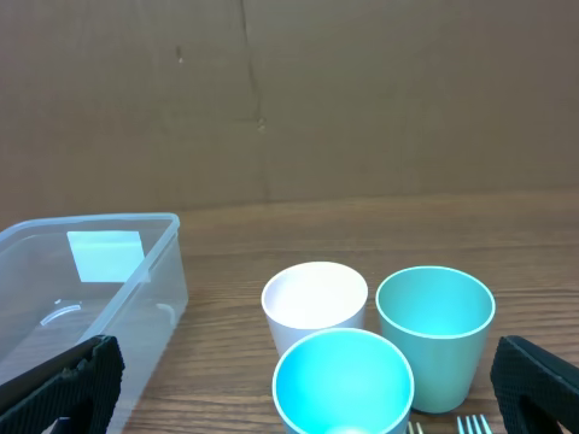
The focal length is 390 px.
### What's the as-the-crow-flies distance from the surface at column 309, row 369 to the surface at column 404, row 250? No need to be exact. Answer in a sentence.
They're about 267mm apart.

### closest to cam between the surface at column 316, row 186 and the surface at column 404, row 250? Answer in a sentence.
That's the surface at column 404, row 250.

### How far is it from the surface at column 565, row 341 over to the surface at column 344, row 297? No need to be exact. Tell me briefly.
193mm or so.

### Give the depth of the surface at column 176, row 57 relative to the camera. No need to be exact. Tell me briefly.
About 556mm.

### What's the distance from my viewpoint to the surface at column 309, row 369? No need to be exact. Tell me briefly.
Maybe 244mm.

### What is the true 3D distance from the surface at column 75, row 69 to the surface at column 176, row 57? No need to be exact. Tell me briefly.
Around 155mm, point to point.

### Give me the depth of the surface at column 75, row 69. No need to be exact. Tell me briefly.
Close to 577mm.

